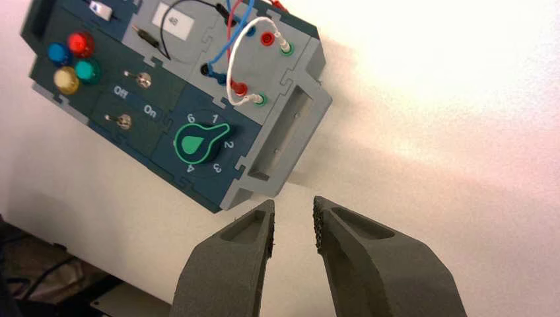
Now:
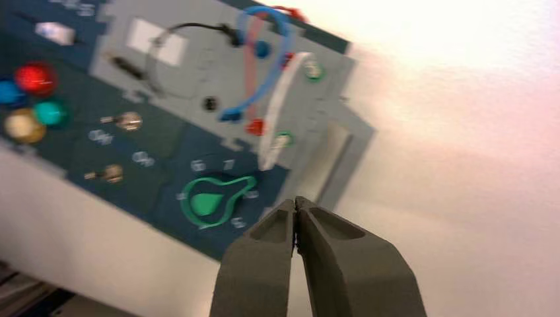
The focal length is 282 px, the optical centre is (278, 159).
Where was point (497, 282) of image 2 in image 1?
[527, 296]
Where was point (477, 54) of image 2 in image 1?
[502, 79]
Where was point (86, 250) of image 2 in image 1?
[136, 240]
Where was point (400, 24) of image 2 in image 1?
[432, 51]
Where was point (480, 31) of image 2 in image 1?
[505, 59]
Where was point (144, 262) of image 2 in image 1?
[187, 254]
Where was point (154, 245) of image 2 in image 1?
[198, 238]
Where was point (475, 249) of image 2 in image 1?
[503, 261]
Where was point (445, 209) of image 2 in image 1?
[473, 219]
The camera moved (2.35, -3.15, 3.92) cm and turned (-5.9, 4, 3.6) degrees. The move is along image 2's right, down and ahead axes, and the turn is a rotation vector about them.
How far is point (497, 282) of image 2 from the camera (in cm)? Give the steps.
Same point in image 1: (527, 296)
Lens distortion: small
Corrected for the turn = (527, 296) rotated by (5.9, -4, -3.6) degrees = (492, 242)
Shift in y = 242 - 282 = -40 px
Pixels from centre = 242 - 159 = 83 px
Depth = (focal length · move down - pixels from centre · move ahead) / shift = (282 · (-3.15) - 83 · 3.92) / (-40) = (-888.3 - 325.36) / (-40) = -1213.66 / (-40) = 30.3 cm
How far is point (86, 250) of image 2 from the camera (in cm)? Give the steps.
Same point in image 1: (136, 240)
Lens distortion: small
Corrected for the turn = (136, 240) rotated by (5.9, -4, -3.6) degrees = (119, 221)
Shift in x = 119 - 86 = 33 px
Pixels from centre = 119 - 278 = -159 px
Depth = (focal length · move right - pixels from centre · move ahead) / shift = (282 · 2.35 - (-159) · 3.92) / 33 = (662.7 - (-623.28)) / 33 = 1285.98 / 33 = 39.0 cm
